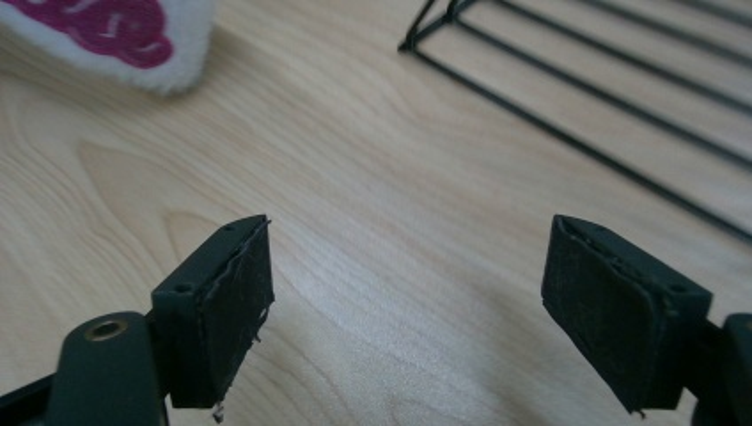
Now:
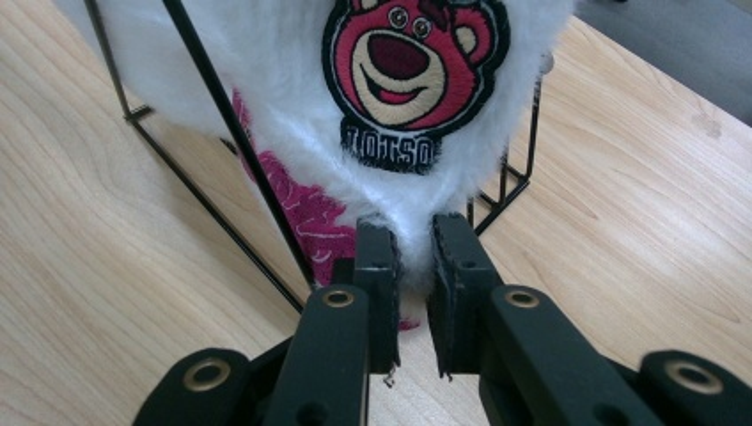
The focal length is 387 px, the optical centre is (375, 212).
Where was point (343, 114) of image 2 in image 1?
out of view
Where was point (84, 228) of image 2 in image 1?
[410, 169]
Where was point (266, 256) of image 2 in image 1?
[661, 181]
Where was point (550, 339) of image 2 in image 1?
on the gripper
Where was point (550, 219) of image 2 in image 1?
out of view
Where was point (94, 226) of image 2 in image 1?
[422, 166]
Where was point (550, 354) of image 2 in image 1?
on the gripper
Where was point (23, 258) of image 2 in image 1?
[355, 210]
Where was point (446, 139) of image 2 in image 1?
out of view
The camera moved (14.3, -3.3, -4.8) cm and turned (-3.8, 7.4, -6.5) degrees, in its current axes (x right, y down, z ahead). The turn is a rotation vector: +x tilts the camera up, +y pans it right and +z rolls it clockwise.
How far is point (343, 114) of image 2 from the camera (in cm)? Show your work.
In image 1: out of view, so can't triangulate
Depth ≈ 8.7 cm
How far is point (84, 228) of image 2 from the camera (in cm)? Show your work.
In image 1: (410, 169)
Lens distortion: small
Without the rotation = (410, 169) rotated by (3.8, -7.4, 6.5) degrees = (366, 144)
Disparity in x = 366 − 84 = 282 px
Pixels from centre = 366 − 375 = -9 px
Depth = (focal length × move right − pixels from centre × move ahead) ÷ disparity = (387 × 14.3 − (-9) × (-4.8)) ÷ 282 = (5534.1 − 43.2) ÷ 282 = 5490.9 ÷ 282 = 19.5 cm
